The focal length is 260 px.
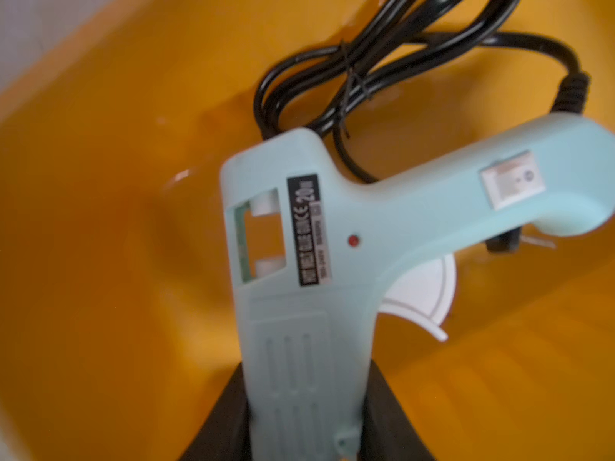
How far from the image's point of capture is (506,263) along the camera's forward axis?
0.385 ft

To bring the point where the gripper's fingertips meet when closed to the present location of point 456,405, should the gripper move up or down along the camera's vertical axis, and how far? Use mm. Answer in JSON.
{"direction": "down", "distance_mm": 21}

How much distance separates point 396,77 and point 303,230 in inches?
2.63

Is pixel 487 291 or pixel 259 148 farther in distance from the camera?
pixel 487 291

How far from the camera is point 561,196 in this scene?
2.75 inches

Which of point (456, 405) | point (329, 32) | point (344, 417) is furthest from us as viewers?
point (456, 405)

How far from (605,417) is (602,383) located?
1.1cm

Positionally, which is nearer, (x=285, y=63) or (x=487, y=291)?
(x=285, y=63)

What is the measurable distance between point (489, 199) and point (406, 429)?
0.182 ft

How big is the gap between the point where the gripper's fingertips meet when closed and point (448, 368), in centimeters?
7.2

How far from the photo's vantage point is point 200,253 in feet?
0.404

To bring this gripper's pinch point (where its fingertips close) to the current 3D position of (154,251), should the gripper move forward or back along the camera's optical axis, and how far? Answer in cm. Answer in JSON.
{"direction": "forward", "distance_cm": 2.3}

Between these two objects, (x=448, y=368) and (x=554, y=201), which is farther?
(x=448, y=368)

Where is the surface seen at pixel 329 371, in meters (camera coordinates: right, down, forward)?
(0.005, 0.031, 0.061)

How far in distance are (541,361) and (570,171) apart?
77mm

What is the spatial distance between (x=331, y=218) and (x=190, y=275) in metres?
0.091

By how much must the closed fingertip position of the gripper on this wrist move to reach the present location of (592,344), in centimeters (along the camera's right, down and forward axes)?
(11.0, -0.9, 0.5)

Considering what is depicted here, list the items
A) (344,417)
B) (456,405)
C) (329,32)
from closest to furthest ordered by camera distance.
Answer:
(344,417), (329,32), (456,405)

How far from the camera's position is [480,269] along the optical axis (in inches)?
4.67

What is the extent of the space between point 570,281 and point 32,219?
20.1 centimetres

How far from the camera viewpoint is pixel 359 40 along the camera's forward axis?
0.292ft

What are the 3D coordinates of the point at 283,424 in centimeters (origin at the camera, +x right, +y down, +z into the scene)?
(-0.6, 4.3, 6.2)

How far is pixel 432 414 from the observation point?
0.116 meters

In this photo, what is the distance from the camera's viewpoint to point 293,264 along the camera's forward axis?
6.1 centimetres

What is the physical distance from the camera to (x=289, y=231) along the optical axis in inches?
2.42

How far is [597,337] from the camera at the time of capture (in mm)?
101

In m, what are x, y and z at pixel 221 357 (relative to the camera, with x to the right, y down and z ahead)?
(-0.043, 0.059, 0.130)
